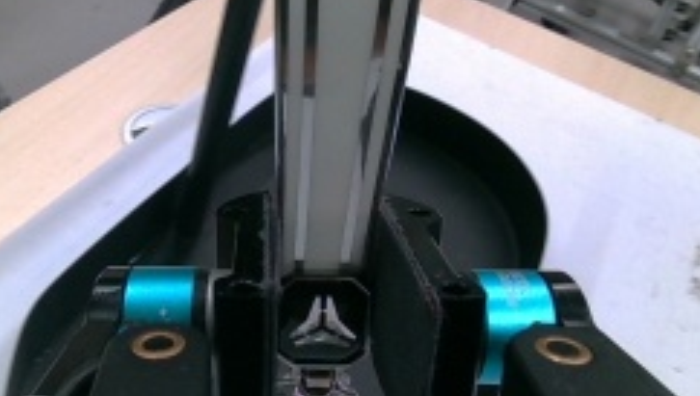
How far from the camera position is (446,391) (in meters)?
0.078

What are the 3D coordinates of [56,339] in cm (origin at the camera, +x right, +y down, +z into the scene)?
(-10.8, 5.2, 21.8)

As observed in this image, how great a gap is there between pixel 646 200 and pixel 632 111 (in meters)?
0.103

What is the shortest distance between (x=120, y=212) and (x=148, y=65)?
0.156m

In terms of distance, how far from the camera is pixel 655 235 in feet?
1.250

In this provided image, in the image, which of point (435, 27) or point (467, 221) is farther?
point (435, 27)

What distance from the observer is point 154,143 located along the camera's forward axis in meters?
0.320

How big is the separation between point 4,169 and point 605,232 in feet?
1.073

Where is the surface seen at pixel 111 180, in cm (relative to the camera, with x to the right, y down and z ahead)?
(-11.6, -0.9, 29.4)

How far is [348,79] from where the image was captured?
0.266 feet

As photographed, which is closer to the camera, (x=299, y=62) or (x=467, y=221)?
(x=299, y=62)

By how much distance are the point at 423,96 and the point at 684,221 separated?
17.4 cm

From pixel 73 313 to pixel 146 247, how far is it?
1.78 inches

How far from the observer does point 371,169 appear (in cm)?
8.8

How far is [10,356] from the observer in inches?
8.50

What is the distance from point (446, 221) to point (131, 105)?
19.7 cm

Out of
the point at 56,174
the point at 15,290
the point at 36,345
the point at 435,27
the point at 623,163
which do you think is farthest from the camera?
the point at 435,27

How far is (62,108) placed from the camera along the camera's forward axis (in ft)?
1.149

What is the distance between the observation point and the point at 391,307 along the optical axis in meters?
0.088

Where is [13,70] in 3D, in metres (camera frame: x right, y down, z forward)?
(-0.746, -0.284, 1.309)

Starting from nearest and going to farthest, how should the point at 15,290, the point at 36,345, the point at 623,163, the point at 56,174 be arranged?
1. the point at 36,345
2. the point at 15,290
3. the point at 56,174
4. the point at 623,163

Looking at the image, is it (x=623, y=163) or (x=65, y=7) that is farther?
(x=65, y=7)

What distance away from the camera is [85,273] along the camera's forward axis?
0.223 m
